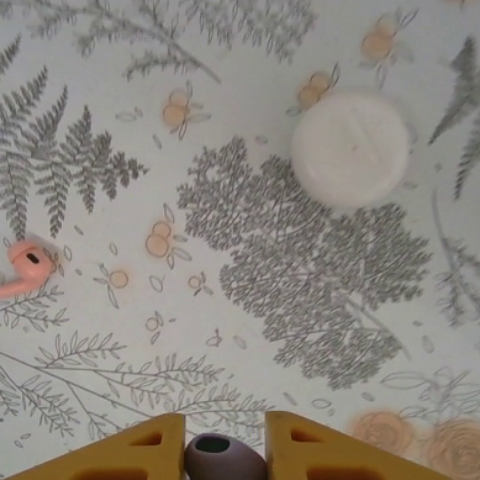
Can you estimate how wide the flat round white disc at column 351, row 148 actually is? Around 4.9 cm across.
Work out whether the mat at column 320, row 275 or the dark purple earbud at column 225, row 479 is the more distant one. It would be the mat.
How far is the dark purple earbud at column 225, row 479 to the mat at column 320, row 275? Straight line: 15.3 cm.
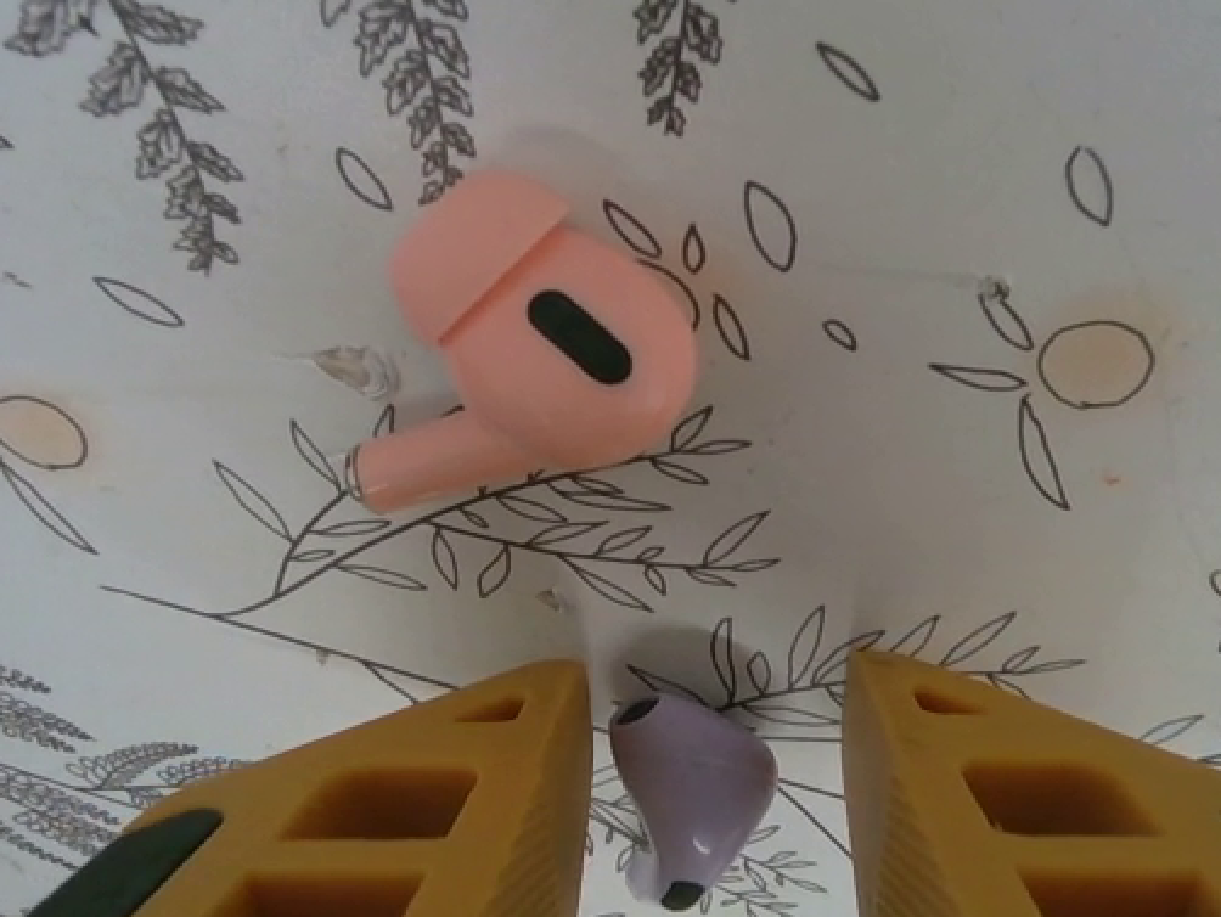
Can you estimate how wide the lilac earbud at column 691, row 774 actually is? Around 1.3 cm across.
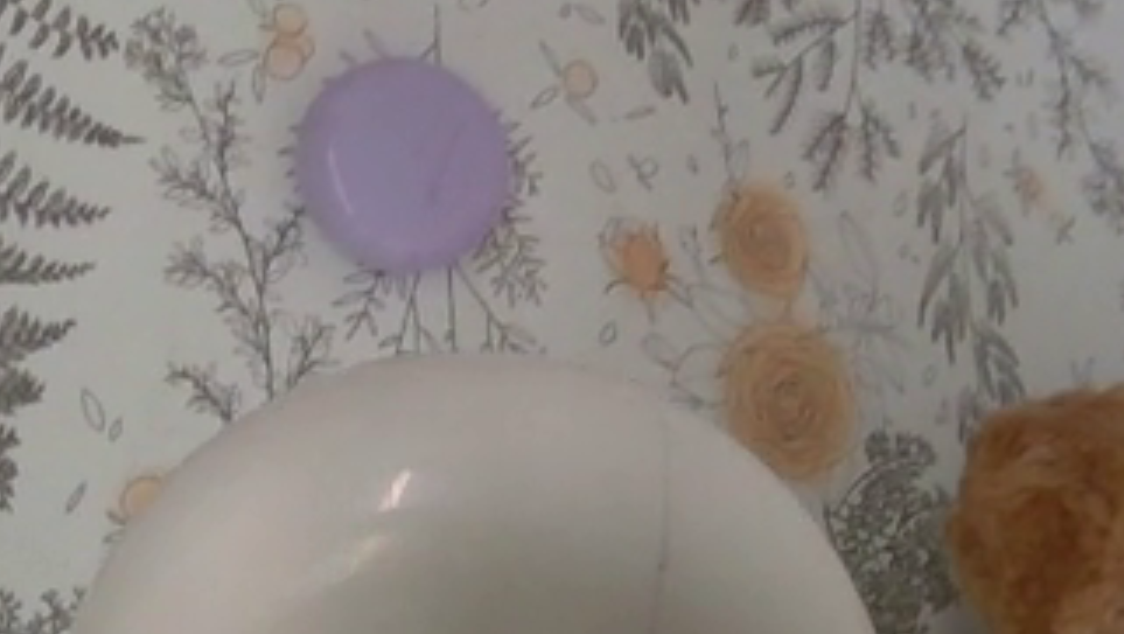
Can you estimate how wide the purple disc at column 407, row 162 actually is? Around 5.0 cm across.
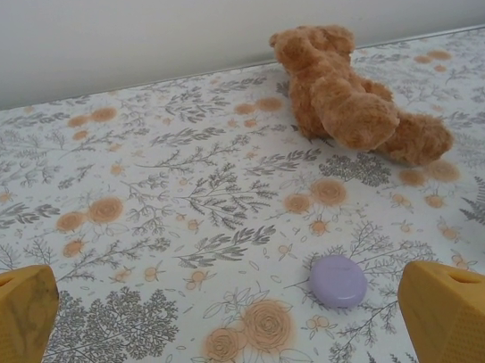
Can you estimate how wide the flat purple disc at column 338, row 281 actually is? Around 5.0 cm across.
